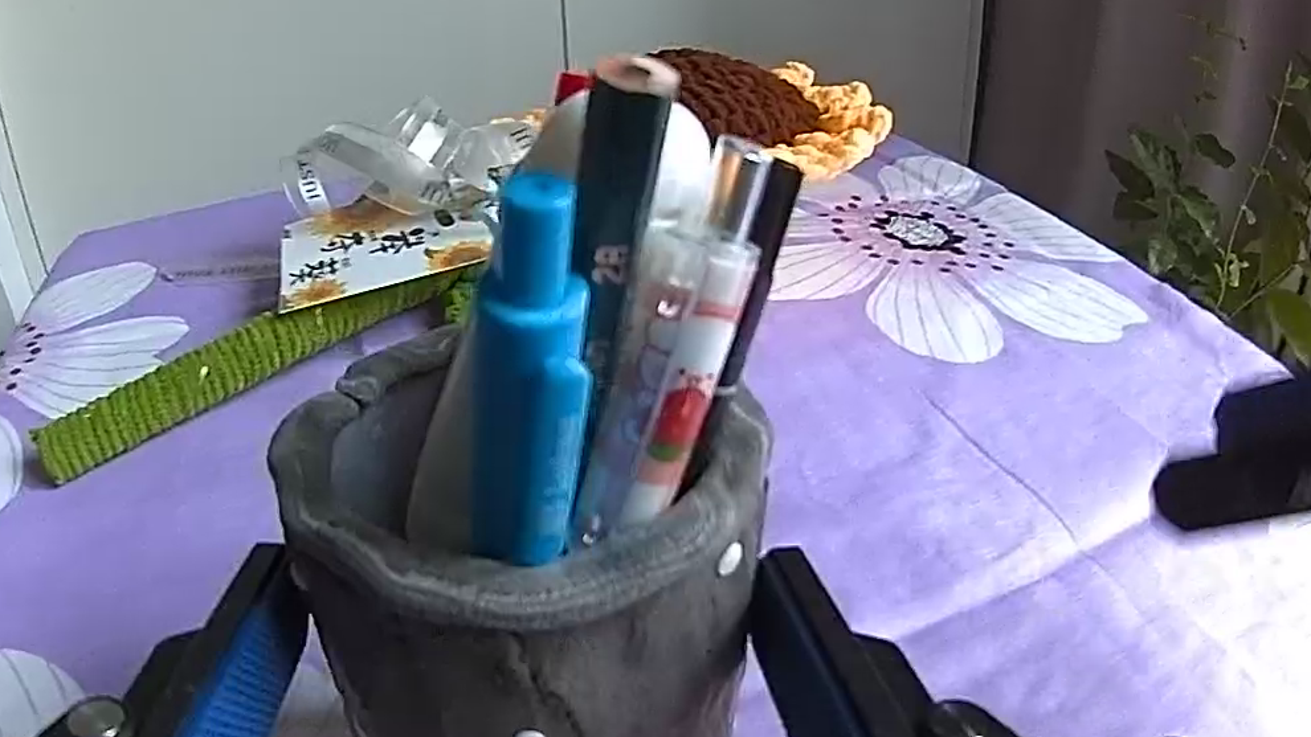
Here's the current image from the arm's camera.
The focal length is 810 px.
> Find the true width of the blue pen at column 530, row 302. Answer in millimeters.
About 10 millimeters.
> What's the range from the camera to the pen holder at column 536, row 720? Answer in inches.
About 3.4 inches.
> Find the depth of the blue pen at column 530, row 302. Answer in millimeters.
About 69 millimeters.
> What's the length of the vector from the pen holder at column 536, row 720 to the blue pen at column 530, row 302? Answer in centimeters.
About 4.9 centimeters.
